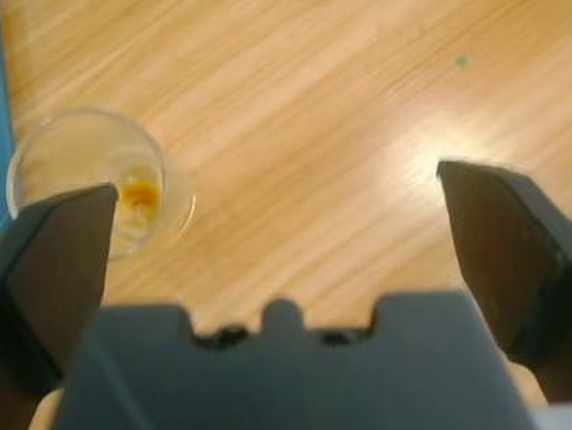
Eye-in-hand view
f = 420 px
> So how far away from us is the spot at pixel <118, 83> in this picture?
About 10.6 inches
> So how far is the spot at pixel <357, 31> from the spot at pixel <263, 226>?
About 5.6 inches
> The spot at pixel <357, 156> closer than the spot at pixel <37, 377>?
No
